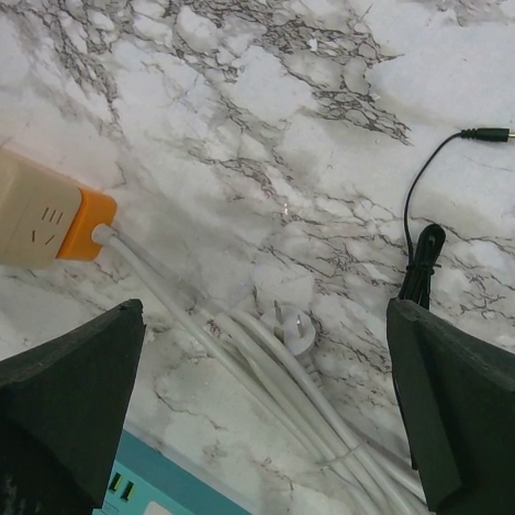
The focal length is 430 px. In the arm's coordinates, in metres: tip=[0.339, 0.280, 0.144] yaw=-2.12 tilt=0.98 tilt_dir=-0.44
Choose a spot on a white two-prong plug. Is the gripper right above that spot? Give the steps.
White two-prong plug: at (295, 326)
Where the gripper would land: (311, 305)
Offset right in the image ~ -0.006 m
Offset up in the image ~ -0.012 m
Image right, in the arm's axes = (cos(yaw), sin(yaw)) = (cos(-2.12), sin(-2.12)) = (-0.522, -0.853)
Image up, in the arm's axes = (-sin(yaw), cos(yaw)) = (0.853, -0.522)
Move = offset right * image right + offset up * image up = -0.006 * (-0.522, -0.853) + (-0.012) * (0.853, -0.522) = (-0.007, 0.011) m
Goal = tip + move = (0.339, 0.280) + (-0.007, 0.011) = (0.332, 0.291) m
Length of the move = sqrt((-0.007)**2 + 0.011**2) = 0.013 m
Lined up (within 0.02 m)? 0.013 < 0.02, so yes
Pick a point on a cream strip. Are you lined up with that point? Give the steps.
Cream strip: at (8, 213)
Where the gripper would land: (311, 305)
Offset right in the image ~ -0.147 m
Offset up in the image ~ 0.050 m
Image right, in the arm's axes = (cos(yaw), sin(yaw)) = (cos(-2.12), sin(-2.12)) = (-0.522, -0.853)
Image up, in the arm's axes = (-sin(yaw), cos(yaw)) = (0.853, -0.522)
Move = offset right * image right + offset up * image up = -0.147 * (-0.522, -0.853) + 0.050 * (0.853, -0.522) = (0.119, 0.099) m
Goal = tip + move = (0.339, 0.280) + (0.119, 0.099) = (0.458, 0.379) m
Length of the move = sqrt(0.119**2 + 0.099**2) = 0.155 m
Lined up (within 0.02 m)? 0.155 >= 0.02, so no
